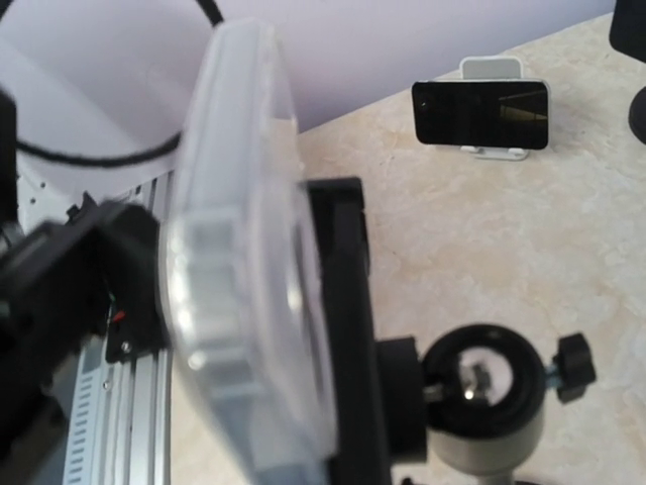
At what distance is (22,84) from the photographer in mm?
622

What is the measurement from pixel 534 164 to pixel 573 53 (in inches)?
8.10

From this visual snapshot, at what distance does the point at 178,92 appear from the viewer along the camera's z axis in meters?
0.671

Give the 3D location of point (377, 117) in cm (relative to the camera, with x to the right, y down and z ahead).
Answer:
(7.6, -16.1, 65.1)

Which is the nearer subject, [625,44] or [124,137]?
[625,44]

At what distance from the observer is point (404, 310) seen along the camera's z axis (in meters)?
0.457

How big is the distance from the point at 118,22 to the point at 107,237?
505mm

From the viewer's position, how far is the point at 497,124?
0.495 m

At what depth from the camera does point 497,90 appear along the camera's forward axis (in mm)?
477

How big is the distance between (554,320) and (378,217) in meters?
0.214

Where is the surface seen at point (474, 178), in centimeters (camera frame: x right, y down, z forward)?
(16.3, -6.7, 52.2)

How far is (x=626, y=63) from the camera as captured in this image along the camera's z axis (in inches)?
21.33

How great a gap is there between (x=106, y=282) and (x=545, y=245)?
1.228ft

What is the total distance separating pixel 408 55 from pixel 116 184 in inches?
18.69

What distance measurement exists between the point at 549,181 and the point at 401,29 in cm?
30.6

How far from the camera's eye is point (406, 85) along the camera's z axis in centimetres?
71.6

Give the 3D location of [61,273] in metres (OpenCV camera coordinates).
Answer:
(-0.096, 0.011, 0.180)

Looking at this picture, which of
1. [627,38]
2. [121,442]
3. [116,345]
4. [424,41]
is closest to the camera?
[627,38]

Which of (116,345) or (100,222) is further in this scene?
(116,345)

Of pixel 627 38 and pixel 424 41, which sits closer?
pixel 627 38

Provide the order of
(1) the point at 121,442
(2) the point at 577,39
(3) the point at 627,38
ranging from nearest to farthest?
(3) the point at 627,38 → (1) the point at 121,442 → (2) the point at 577,39

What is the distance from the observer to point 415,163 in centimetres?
57.1

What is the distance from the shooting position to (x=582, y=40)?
59.7 cm
